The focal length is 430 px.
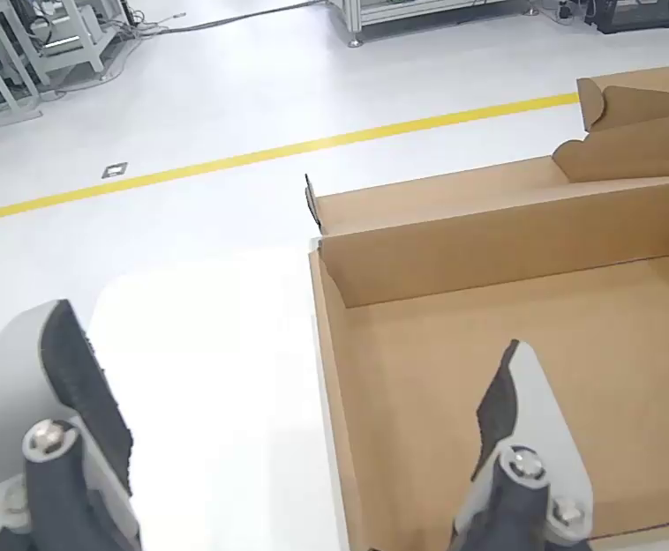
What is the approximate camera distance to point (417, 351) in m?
0.321

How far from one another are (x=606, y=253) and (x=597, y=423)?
0.503 feet

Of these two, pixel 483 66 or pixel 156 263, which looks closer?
pixel 156 263

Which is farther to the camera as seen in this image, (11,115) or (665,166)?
(11,115)

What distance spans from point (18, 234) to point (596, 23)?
10.768 ft

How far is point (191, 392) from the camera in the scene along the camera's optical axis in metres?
0.316

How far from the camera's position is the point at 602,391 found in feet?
0.933

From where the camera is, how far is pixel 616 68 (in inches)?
86.61

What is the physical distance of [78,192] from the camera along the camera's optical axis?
200.5 cm

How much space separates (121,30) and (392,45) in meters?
2.559

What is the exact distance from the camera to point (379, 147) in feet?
6.307

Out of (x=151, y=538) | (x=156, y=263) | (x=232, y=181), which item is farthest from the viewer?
(x=232, y=181)

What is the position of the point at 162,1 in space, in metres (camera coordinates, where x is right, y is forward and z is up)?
(-1.759, 4.376, 2.827)

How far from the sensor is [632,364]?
29.7 centimetres

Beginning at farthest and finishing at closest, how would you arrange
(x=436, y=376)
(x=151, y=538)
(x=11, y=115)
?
(x=11, y=115) > (x=436, y=376) > (x=151, y=538)

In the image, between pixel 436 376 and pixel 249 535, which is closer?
pixel 249 535

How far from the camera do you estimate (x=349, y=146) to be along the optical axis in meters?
1.966

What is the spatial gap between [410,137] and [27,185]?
6.482 feet

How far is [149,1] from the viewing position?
4482mm

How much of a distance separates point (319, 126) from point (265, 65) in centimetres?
100.7

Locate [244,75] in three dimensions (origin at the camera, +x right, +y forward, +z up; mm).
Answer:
(-569, 2752, 1267)

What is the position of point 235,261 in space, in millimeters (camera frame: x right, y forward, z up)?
(-100, 427, 14)

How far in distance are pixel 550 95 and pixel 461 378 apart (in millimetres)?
2178
